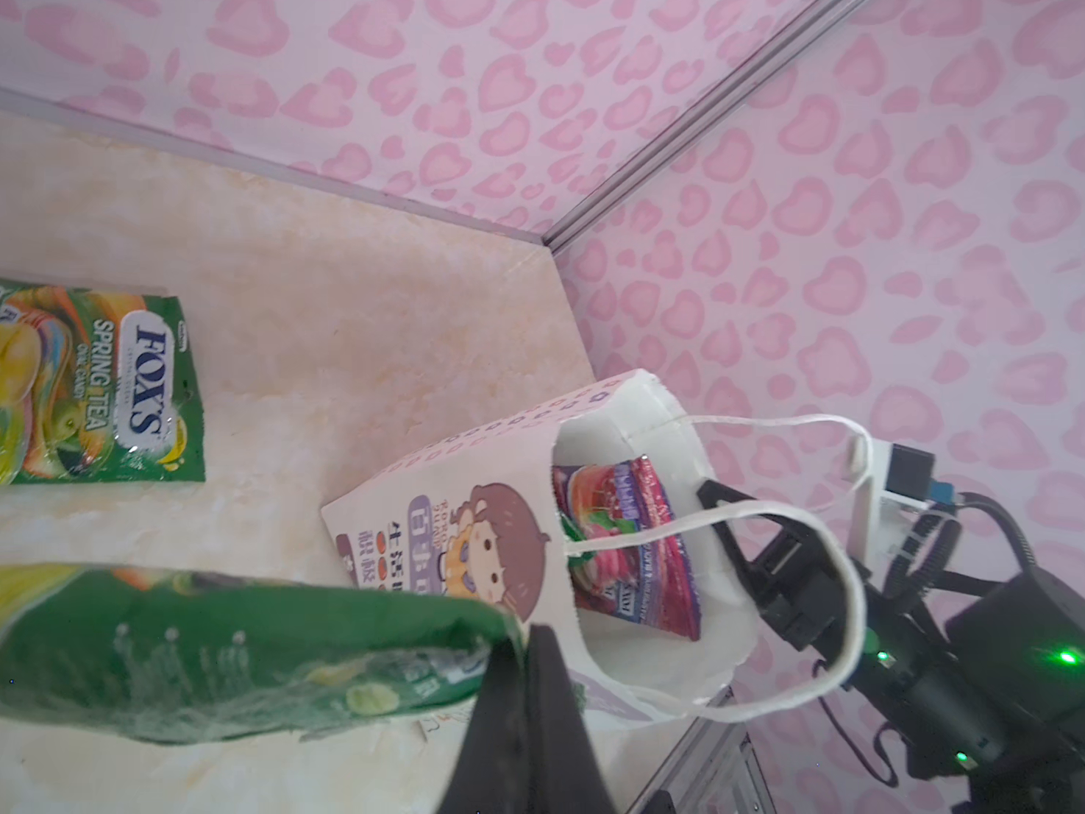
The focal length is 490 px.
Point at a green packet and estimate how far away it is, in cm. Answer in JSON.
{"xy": [22, 383], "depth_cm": 30.6}
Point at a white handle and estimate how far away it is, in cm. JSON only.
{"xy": [841, 674], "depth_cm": 30.6}
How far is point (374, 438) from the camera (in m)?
0.49
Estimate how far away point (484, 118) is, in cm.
61.1
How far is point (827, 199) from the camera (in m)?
0.65
